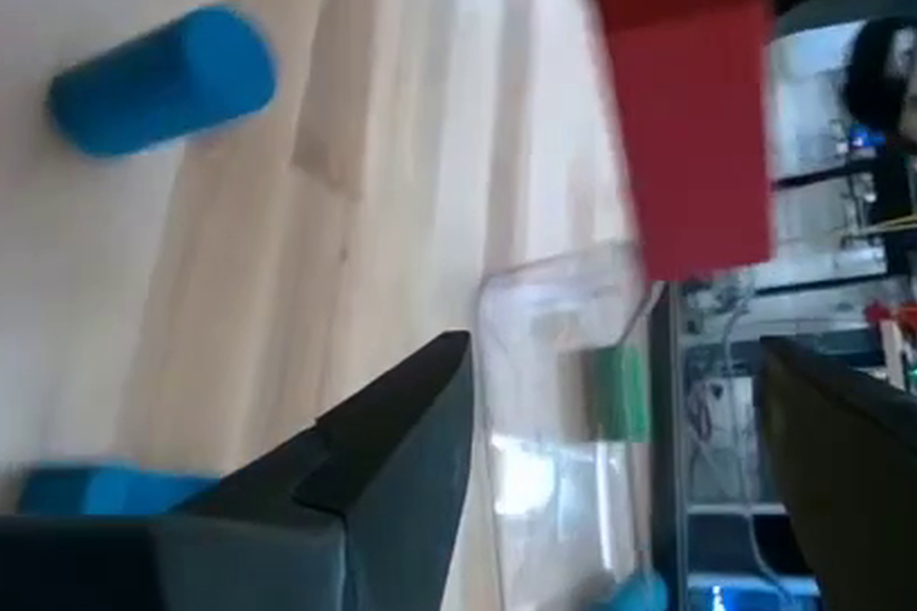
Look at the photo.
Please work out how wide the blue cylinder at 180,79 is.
2.7 centimetres.

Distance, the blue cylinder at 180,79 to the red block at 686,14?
13.1 centimetres.

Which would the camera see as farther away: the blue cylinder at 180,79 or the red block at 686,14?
The blue cylinder.

